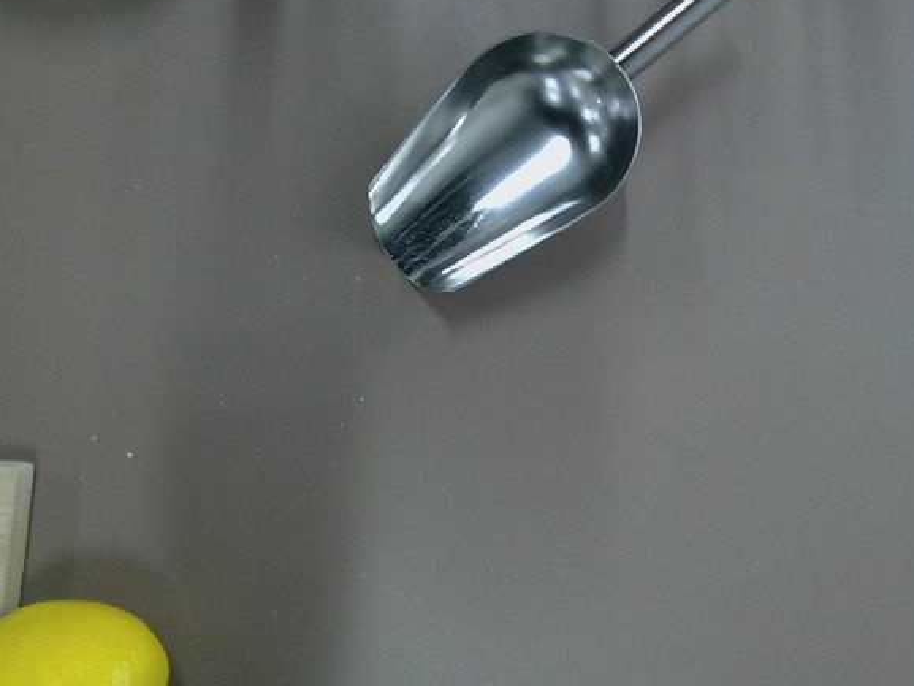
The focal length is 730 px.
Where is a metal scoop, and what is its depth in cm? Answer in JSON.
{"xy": [528, 143], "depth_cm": 37.3}
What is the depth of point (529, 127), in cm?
37.3
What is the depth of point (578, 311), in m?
0.388
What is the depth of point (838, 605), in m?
0.373
